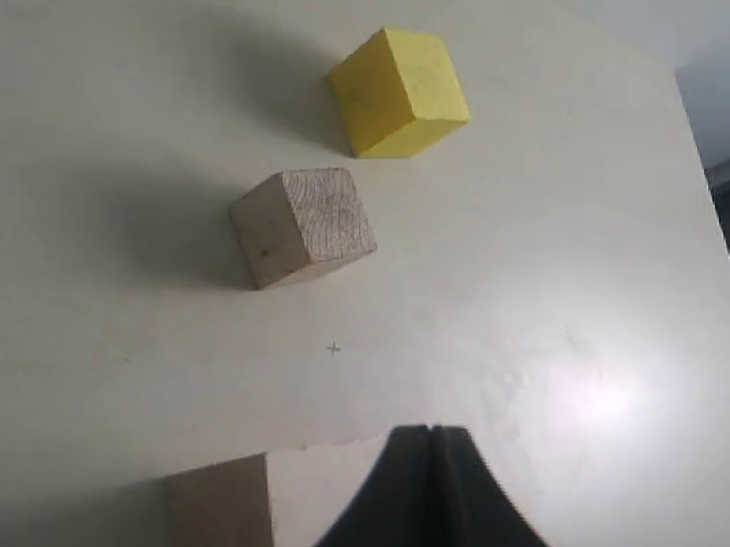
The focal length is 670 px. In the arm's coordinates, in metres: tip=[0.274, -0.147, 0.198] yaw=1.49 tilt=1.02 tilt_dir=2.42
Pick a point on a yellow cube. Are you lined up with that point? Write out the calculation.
Yellow cube: pixel (396, 87)
Going straight down, the gripper lands at: (39, 530)
Error right in the image ≈ 0.130 m
Error up in the image ≈ 0.256 m
Image right, in the arm's axes = (cos(yaw), sin(yaw)) = (cos(1.49), sin(1.49)) = (0.081, 0.997)
Image up, in the arm's axes = (-sin(yaw), cos(yaw)) = (-0.997, 0.081)
Move = error right × image right + error up × image up = 0.130 × (0.081, 0.997) + 0.256 × (-0.997, 0.081) = (-0.245, 0.150) m
Target = tip + move = (0.274, -0.147) + (-0.245, 0.150) = (0.029, 0.003) m
Length of the move = √((-0.245)² + 0.150²) = 0.287 m
Lined up (within 0.02 m)? 0.287 ≥ 0.02, so no
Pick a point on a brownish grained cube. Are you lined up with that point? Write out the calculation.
Brownish grained cube: pixel (302, 225)
Going straight down, the gripper lands at: (39, 530)
Error right in the image ≈ 0.073 m
Error up in the image ≈ 0.141 m
Image right, in the arm's axes = (cos(yaw), sin(yaw)) = (cos(1.49), sin(1.49)) = (0.081, 0.997)
Image up, in the arm's axes = (-sin(yaw), cos(yaw)) = (-0.997, 0.081)
Move = error right × image right + error up × image up = 0.073 × (0.081, 0.997) + 0.141 × (-0.997, 0.081) = (-0.135, 0.084) m
Target = tip + move = (0.274, -0.147) + (-0.135, 0.084) = (0.139, -0.063) m
Length of the move = √((-0.135)² + 0.084²) = 0.159 m
Lined up (within 0.02 m)? 0.159 ≥ 0.02, so no
